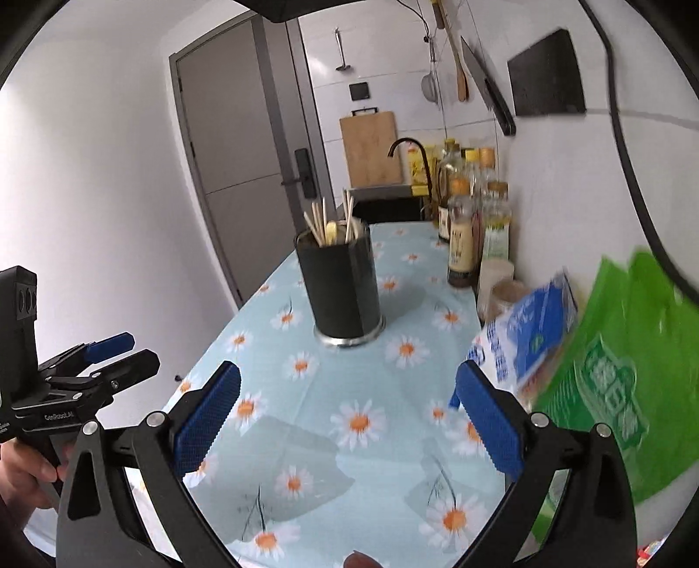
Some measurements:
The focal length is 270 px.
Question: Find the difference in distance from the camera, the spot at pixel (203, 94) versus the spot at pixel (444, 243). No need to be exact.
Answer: By about 46 cm.

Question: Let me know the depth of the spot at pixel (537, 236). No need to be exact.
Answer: The camera is 29 cm from the spot at pixel (537, 236).

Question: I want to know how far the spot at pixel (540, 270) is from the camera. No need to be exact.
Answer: Roughly 29 cm.

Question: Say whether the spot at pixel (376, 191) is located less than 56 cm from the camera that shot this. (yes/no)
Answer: no

